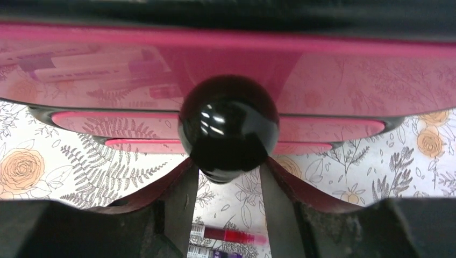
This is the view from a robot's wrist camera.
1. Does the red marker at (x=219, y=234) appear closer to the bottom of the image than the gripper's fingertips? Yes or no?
Yes
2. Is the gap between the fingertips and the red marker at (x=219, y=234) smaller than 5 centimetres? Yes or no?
No
